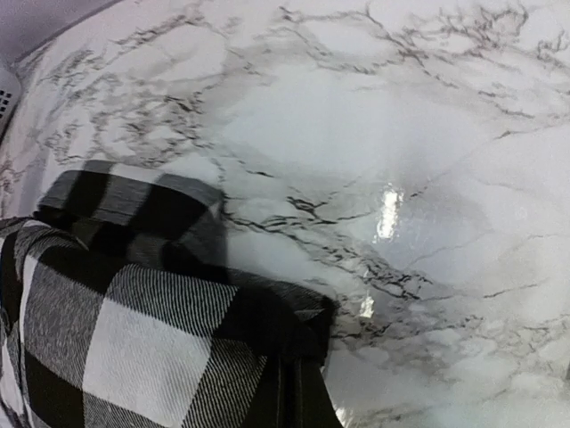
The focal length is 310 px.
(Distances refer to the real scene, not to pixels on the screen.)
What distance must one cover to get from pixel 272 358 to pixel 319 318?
0.130 ft

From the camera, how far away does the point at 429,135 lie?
120 millimetres

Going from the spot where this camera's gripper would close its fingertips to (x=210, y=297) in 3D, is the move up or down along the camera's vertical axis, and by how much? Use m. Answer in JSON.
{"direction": "up", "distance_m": 0.026}

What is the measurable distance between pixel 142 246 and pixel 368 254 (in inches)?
3.87

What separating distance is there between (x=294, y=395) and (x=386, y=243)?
0.241ft

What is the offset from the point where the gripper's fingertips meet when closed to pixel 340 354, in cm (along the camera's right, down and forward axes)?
(2.6, 0.9, 2.6)

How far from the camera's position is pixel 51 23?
30.0 centimetres

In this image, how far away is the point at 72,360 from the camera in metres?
0.080

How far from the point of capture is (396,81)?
0.129 metres

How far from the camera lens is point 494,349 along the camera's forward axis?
3.77 inches

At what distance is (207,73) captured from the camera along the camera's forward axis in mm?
171

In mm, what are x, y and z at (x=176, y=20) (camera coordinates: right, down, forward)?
(-77, -146, 195)

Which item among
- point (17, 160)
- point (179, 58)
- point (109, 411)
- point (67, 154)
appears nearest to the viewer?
point (109, 411)

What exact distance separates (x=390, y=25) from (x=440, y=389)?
6.88 inches

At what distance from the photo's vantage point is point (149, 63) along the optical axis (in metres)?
0.196

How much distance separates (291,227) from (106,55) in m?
0.236

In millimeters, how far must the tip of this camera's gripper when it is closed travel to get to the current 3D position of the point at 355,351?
40

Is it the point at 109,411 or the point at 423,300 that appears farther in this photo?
the point at 423,300

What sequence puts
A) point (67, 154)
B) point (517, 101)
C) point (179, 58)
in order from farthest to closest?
point (67, 154) > point (179, 58) > point (517, 101)

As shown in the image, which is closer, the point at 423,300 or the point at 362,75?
the point at 423,300

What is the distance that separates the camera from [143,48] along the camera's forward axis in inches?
7.98

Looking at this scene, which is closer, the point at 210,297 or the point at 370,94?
the point at 210,297

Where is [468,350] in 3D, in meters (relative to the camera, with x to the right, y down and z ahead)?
(0.078, 0.057, 0.100)

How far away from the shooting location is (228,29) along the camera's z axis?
0.566ft

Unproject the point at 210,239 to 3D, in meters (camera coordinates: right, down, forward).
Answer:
(-0.033, 0.013, 0.147)

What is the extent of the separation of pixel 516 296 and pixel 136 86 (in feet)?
0.841

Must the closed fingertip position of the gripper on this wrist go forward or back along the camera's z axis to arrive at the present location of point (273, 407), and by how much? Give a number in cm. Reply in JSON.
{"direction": "back", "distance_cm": 3.2}
